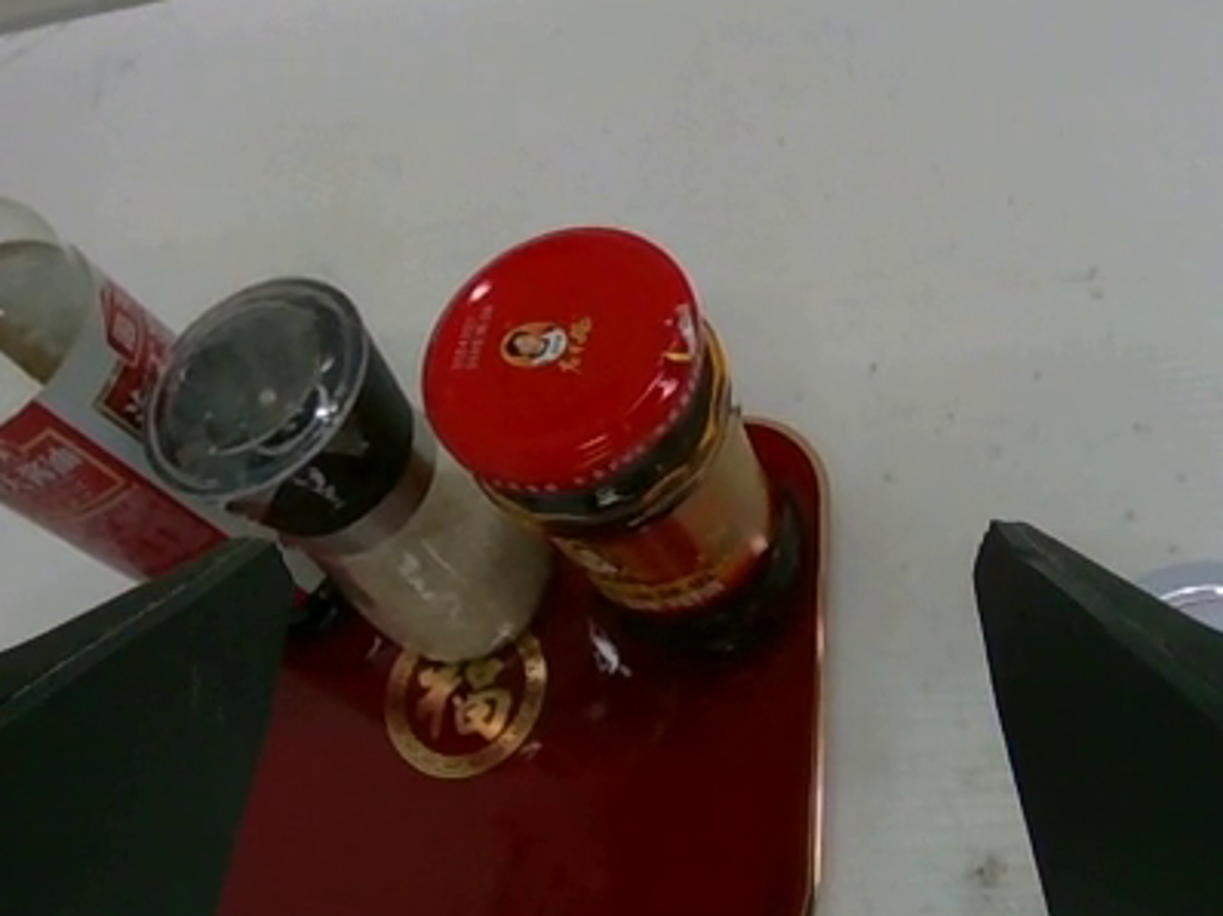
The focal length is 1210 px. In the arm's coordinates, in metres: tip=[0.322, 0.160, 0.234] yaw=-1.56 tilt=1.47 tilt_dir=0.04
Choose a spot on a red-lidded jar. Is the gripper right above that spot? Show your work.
Red-lidded jar: at (579, 382)
Going straight down, the gripper lands at: (899, 903)
Error right in the image ~ -0.037 m
Error up in the image ~ 0.081 m
Image right, in the arm's axes = (cos(yaw), sin(yaw)) = (cos(-1.56), sin(-1.56)) = (0.011, -1.000)
Image up, in the arm's axes = (-sin(yaw), cos(yaw)) = (1.000, 0.011)
Move = error right * image right + error up * image up = -0.037 * (0.011, -1.000) + 0.081 * (1.000, 0.011) = (0.081, 0.038) m
Goal = tip + move = (0.322, 0.160) + (0.081, 0.038) = (0.403, 0.198) m
Length of the move = sqrt(0.081**2 + 0.038**2) = 0.089 m
Lined up (within 0.02 m)? 0.089 >= 0.02, so no
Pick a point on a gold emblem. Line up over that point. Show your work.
Gold emblem: at (462, 720)
Going straight down, the gripper lands at: (899, 903)
Error right in the image ~ -0.128 m
Error up in the image ~ 0.062 m
Image right, in the arm's axes = (cos(yaw), sin(yaw)) = (cos(-1.56), sin(-1.56)) = (0.011, -1.000)
Image up, in the arm's axes = (-sin(yaw), cos(yaw)) = (1.000, 0.011)
Move = error right * image right + error up * image up = -0.128 * (0.011, -1.000) + 0.062 * (1.000, 0.011) = (0.061, 0.129) m
Goal = tip + move = (0.322, 0.160) + (0.061, 0.129) = (0.383, 0.289) m
Length of the move = sqrt(0.061**2 + 0.129**2) = 0.143 m
Already lined up (within 0.02 m)? 0.143 >= 0.02, so no
